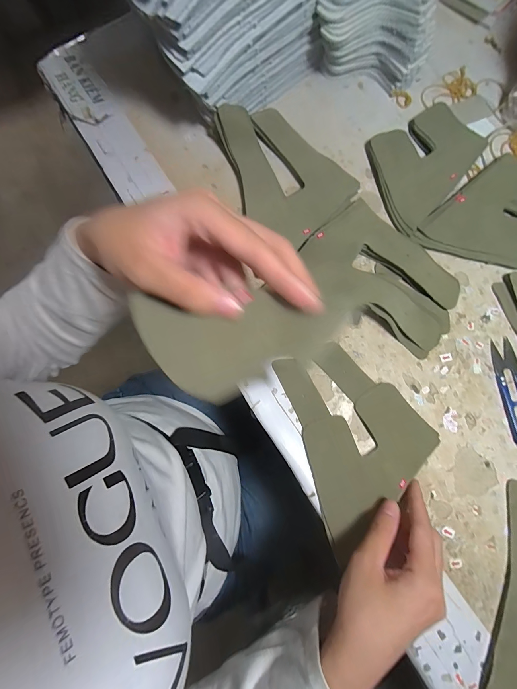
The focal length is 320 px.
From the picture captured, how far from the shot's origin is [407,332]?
0.993ft

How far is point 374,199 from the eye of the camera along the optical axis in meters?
0.346

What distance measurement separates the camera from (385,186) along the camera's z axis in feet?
1.122

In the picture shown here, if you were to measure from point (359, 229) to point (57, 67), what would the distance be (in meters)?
0.428

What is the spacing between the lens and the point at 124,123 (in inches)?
15.03

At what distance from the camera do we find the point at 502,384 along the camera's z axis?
300 millimetres

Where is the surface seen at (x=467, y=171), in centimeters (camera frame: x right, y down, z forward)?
(23.6, -19.3, 34.5)

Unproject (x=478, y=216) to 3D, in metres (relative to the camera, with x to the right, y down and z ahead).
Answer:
(0.232, -0.134, 0.322)

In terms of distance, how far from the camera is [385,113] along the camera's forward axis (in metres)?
0.369

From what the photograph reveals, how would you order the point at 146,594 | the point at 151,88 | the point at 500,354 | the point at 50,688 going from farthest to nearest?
the point at 151,88 → the point at 500,354 → the point at 146,594 → the point at 50,688

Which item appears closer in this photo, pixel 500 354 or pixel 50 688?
pixel 50 688

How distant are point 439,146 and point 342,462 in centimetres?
35.4

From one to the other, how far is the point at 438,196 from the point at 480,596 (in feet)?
1.252

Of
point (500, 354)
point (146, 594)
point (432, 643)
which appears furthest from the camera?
point (500, 354)

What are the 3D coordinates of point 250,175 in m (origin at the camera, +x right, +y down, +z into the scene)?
(-0.007, -0.185, 0.350)

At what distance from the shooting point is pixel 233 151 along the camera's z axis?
1.156ft

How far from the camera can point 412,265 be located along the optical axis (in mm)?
315

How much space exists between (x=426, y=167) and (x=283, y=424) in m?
0.315

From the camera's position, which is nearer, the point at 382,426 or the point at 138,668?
the point at 138,668

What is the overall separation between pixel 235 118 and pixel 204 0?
0.100 m

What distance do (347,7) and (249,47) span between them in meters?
0.105

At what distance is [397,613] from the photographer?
20.8 centimetres

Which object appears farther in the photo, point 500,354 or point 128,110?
point 128,110
